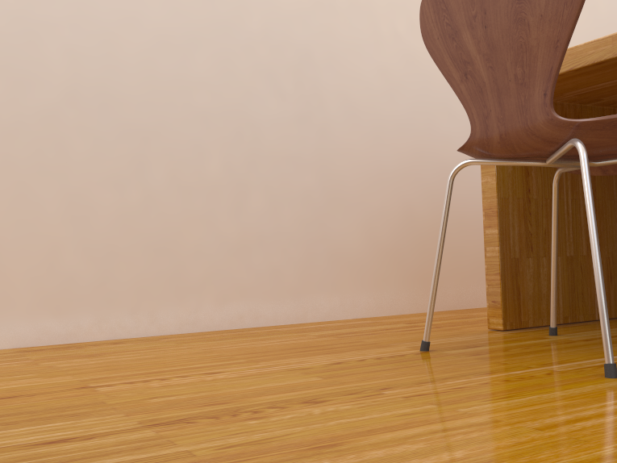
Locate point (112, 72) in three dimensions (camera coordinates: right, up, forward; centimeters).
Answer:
(-50, 41, 182)

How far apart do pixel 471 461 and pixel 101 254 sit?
52.4 inches

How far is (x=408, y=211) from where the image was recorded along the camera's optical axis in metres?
2.30

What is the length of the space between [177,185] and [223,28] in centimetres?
46

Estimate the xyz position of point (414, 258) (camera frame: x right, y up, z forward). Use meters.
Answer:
(0.34, -0.09, 2.30)

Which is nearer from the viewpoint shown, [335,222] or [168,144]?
[168,144]

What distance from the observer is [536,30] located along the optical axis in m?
1.17

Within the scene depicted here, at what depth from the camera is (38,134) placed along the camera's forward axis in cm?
172

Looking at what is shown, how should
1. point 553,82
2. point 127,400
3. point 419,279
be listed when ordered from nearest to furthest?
point 127,400 → point 553,82 → point 419,279

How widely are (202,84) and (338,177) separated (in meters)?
0.50

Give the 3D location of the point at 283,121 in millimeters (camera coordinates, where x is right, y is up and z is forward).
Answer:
(-73, 320, 2078)

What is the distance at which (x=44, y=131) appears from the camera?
173cm

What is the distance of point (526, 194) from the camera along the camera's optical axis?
174 cm

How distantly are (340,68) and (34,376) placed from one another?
1.35 m

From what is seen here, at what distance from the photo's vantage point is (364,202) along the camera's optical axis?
221 centimetres

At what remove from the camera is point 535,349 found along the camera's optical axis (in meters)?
1.36

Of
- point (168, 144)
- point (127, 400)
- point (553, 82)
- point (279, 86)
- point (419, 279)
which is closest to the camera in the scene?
point (127, 400)

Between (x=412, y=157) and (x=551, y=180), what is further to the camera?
(x=412, y=157)

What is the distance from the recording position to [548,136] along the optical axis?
47.1 inches

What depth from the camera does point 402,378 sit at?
3.55 feet

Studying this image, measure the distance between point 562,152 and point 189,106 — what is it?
3.47 ft

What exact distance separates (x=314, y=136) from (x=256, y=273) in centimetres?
45

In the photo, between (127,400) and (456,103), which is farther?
(456,103)
